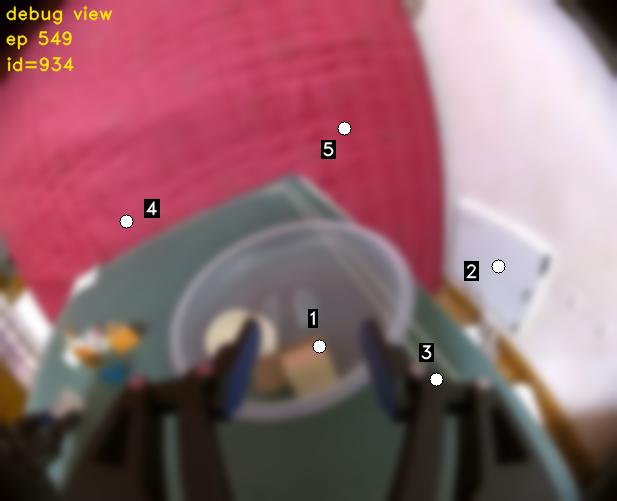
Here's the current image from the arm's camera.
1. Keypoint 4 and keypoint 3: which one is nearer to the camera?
keypoint 3
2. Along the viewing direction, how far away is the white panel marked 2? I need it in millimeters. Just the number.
588
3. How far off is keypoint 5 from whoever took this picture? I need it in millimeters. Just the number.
554
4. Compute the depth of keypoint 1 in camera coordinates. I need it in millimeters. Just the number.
161
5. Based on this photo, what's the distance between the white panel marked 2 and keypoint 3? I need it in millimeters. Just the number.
765
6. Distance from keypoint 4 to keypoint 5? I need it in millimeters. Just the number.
646
